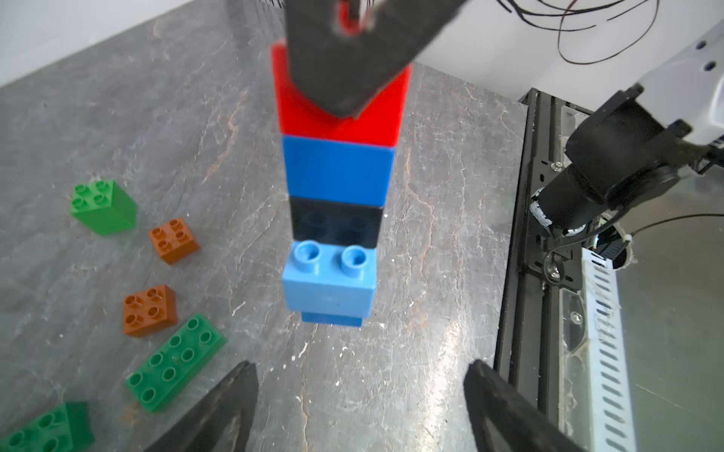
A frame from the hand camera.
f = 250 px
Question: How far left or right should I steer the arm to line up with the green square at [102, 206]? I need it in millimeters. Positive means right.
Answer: -244

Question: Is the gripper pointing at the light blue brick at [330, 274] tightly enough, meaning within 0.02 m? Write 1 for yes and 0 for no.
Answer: 0

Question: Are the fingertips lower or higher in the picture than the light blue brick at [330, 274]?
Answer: lower

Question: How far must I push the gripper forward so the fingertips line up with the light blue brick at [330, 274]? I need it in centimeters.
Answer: 0.7

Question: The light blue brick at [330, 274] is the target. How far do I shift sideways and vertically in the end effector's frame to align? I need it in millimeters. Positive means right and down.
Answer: (-10, -37)

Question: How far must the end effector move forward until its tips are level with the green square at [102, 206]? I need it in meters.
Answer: 0.160

